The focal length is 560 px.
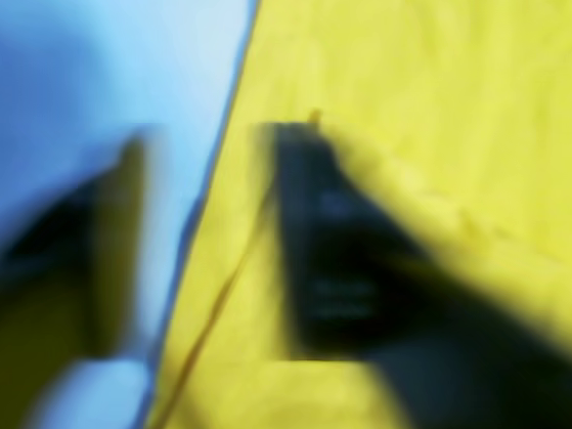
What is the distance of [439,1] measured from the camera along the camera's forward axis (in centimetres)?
20.1

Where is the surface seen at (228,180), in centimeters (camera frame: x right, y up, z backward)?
(-2.3, 1.3, -21.4)

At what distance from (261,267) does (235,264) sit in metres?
0.010

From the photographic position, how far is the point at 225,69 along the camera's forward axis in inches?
8.38

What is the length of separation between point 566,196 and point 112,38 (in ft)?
0.586

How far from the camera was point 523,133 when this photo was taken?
197 mm

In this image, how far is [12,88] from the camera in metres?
0.229

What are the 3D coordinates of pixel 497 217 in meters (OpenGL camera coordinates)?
(0.071, 0.000, -0.199)

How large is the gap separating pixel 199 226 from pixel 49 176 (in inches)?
2.77

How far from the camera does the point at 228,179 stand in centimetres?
21.4

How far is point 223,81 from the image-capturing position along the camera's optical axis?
21.3 cm

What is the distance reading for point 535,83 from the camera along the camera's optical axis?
19.6 cm

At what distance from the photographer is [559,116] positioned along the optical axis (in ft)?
0.640

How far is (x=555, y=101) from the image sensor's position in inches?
7.68

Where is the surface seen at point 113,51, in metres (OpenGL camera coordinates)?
(-0.072, 0.068, -0.220)
